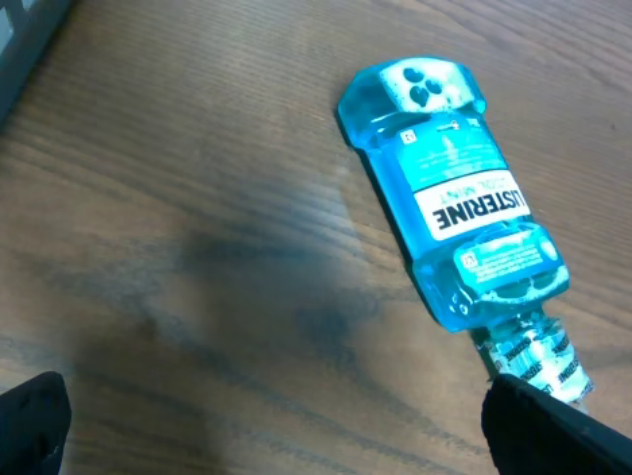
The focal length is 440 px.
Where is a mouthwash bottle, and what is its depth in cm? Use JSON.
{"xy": [489, 270], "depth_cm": 18.6}
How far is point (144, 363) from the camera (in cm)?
17.8
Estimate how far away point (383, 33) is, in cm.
27.2
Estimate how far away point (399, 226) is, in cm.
21.0
